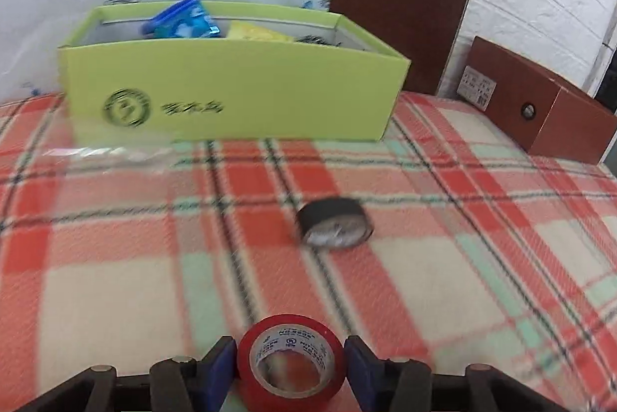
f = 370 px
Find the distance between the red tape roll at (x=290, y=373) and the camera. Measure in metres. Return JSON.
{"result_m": 0.157}

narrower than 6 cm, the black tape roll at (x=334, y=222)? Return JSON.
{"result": true}

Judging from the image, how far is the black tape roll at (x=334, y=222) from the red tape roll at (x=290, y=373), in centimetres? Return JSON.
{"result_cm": 9.5}

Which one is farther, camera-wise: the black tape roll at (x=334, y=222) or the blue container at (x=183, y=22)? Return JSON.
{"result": "blue container"}

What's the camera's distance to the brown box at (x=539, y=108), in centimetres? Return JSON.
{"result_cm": 38.0}

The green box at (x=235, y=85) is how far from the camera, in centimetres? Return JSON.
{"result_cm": 25.5}

